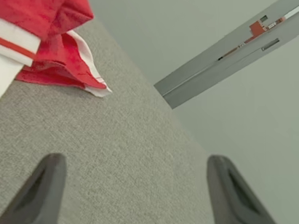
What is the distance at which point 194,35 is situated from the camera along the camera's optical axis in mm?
716

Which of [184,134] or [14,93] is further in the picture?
[184,134]

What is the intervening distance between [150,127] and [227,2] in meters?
0.412

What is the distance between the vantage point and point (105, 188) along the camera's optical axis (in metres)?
0.246

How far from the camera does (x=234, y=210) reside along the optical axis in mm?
82

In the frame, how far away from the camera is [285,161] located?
816 mm

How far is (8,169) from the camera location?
0.623 ft

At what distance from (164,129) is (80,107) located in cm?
12.9

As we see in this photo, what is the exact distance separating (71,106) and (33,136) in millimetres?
53

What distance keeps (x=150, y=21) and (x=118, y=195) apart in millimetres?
519

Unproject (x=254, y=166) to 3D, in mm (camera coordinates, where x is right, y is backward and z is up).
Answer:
(243, -834, -127)

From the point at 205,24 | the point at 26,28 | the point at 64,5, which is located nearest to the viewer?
the point at 26,28

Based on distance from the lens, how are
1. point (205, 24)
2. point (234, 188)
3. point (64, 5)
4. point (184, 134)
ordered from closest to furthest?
point (234, 188) → point (64, 5) → point (184, 134) → point (205, 24)

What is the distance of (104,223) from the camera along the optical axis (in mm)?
228

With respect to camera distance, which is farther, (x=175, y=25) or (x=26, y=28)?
(x=175, y=25)

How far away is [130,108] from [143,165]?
6.4 centimetres

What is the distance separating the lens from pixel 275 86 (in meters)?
0.740

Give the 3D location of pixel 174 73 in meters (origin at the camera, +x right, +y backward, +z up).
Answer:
(0.051, -0.761, 0.081)

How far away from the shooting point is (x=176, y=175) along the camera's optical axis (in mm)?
348

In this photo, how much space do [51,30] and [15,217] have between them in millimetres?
169

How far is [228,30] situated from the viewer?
702 mm

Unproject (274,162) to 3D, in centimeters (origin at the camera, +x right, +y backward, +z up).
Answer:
(28.5, -82.2, -11.6)
